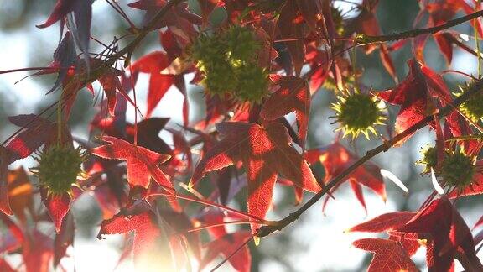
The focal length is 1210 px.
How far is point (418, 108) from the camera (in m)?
0.758
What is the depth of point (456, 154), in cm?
78.3
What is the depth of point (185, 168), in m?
0.968
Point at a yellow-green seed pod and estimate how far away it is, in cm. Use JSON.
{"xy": [358, 113], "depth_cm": 79.3}
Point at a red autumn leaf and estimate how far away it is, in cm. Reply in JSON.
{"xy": [258, 160], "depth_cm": 79.7}
